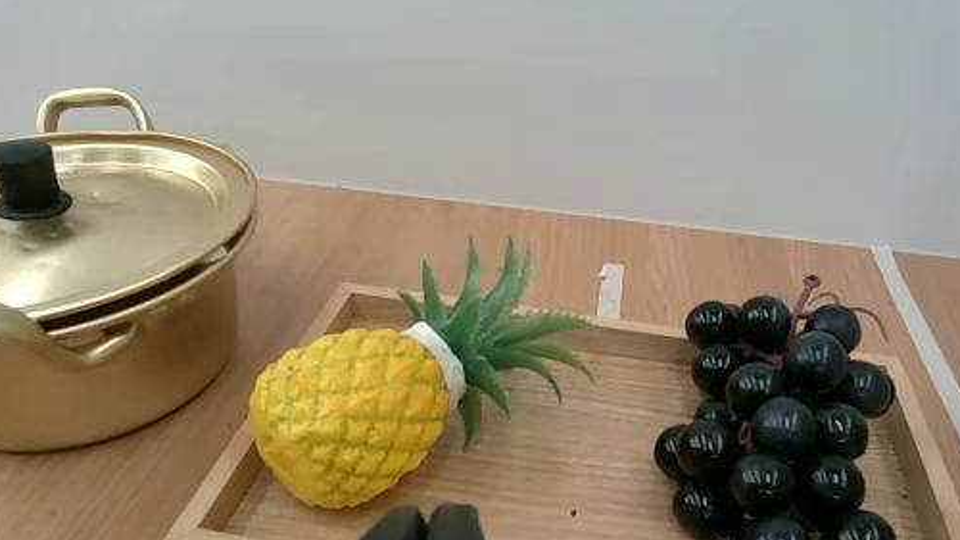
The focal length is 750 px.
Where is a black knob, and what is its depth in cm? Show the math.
Pixel: (22, 166)
Opposite edges: (20, 141), (34, 219)
Span in the image = sqrt((34 - 20)**2 + (219 - 141)**2) = 79 px
Physical span ~ 3.0 cm
Depth = focal length * physical span / span in the image = 750 * 3.0 / 79 = 28.5 cm
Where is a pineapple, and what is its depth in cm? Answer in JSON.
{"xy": [350, 408], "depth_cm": 23.4}
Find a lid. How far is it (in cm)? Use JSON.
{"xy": [56, 223], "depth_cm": 28.8}
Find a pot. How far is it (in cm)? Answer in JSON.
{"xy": [70, 302], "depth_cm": 24.7}
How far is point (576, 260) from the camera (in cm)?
43.6
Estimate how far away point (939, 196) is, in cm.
43.7
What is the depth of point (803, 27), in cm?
39.7
